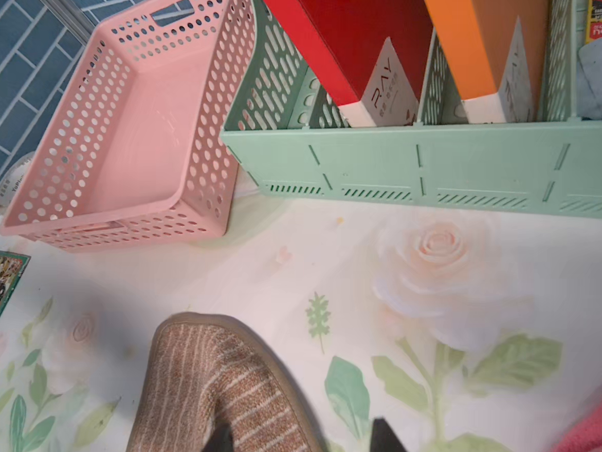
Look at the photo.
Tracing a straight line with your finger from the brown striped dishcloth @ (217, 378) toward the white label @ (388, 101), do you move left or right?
right
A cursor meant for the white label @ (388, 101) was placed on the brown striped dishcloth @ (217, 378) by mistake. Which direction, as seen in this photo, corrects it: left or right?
right
